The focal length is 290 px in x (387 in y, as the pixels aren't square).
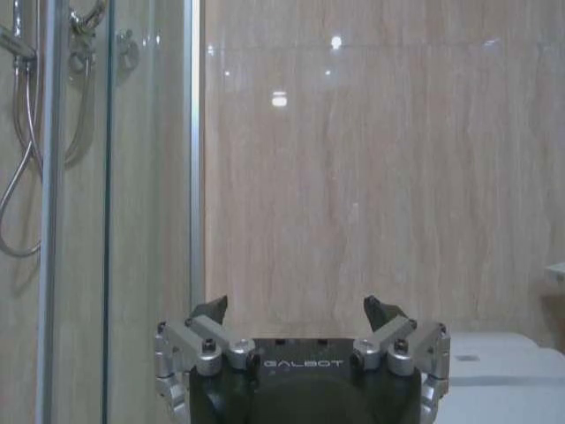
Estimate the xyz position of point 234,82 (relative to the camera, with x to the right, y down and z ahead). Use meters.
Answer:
(-0.139, -0.287, 0.820)

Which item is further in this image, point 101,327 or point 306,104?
point 306,104

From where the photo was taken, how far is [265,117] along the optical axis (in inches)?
32.12

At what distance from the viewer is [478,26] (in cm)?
82.1

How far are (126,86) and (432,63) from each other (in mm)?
784

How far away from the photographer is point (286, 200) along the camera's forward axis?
31.82 inches

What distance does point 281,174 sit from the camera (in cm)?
81.0

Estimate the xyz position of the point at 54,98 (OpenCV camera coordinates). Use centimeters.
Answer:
(-29.2, -11.4, 36.9)

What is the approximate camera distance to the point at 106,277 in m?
0.424

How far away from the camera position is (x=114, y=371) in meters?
0.445

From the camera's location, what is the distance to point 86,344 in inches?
16.12

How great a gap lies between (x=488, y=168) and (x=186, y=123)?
2.828 ft

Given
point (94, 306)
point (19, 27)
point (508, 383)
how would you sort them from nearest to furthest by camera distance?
point (94, 306), point (508, 383), point (19, 27)

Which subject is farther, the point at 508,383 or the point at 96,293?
the point at 508,383

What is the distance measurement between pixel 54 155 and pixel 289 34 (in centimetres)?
64.5

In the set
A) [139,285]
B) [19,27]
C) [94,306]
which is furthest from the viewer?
[19,27]

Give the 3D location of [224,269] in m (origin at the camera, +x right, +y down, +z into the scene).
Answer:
(-0.164, 0.110, 0.809)

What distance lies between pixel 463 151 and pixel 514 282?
0.321 m

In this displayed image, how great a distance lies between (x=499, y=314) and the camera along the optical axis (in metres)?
0.818

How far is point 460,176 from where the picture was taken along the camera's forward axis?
0.818 metres

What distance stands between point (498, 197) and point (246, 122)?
73.9 centimetres

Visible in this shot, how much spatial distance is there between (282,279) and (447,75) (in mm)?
641

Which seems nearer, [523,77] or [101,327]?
[101,327]
